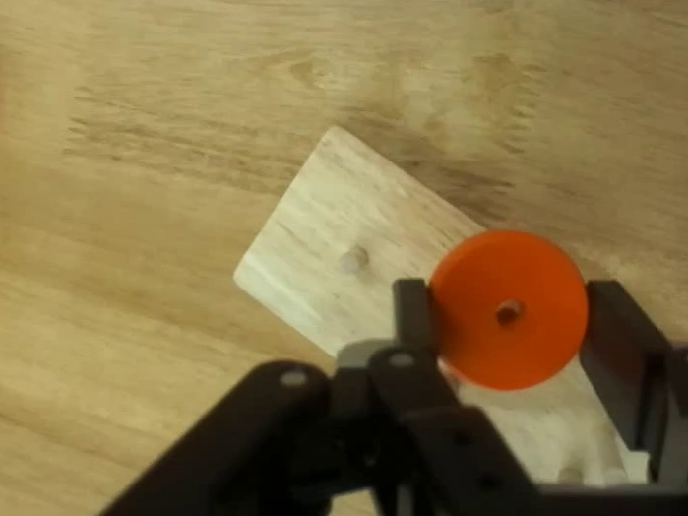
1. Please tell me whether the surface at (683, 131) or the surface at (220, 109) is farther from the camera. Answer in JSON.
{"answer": "surface at (220, 109)"}
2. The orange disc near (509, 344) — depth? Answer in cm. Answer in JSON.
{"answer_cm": 16.4}
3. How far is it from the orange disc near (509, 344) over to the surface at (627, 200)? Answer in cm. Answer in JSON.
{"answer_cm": 6.0}
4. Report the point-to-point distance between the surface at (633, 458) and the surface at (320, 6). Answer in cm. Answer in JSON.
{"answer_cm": 15.1}
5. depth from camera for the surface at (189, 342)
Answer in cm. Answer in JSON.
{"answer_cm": 22.5}
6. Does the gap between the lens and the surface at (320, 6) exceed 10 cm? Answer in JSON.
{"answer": true}
